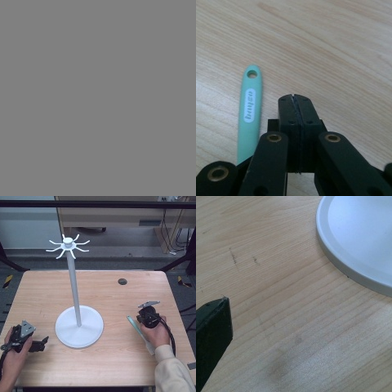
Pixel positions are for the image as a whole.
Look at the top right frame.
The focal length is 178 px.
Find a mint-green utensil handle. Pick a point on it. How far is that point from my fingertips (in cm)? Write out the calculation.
Where the fingertips would meet: at (292, 108), depth ≈ 11.2 cm
Mint-green utensil handle: at (250, 111), depth ≈ 12.3 cm
Ahead = object depth − fingertip depth = 12.3 − 11.2 = 1.1 cm
Right of the fingertips ≈ -2.8 cm
Down from the fingertips ≈ 0.3 cm
Total distance = √(ahead² + right² + down²) = √(1.1² + (-2.8)² + 0.3²) = 3.0 cm
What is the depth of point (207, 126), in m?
0.12
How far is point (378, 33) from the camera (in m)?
0.16
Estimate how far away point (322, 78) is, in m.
0.14
